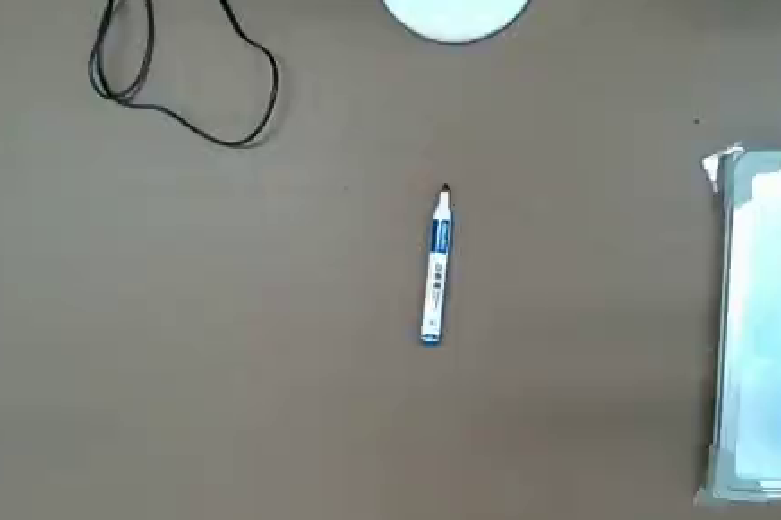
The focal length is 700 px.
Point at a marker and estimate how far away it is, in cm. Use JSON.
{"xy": [443, 217], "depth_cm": 58.7}
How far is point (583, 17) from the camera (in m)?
0.571
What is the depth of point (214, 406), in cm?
62.0
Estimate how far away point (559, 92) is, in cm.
57.8
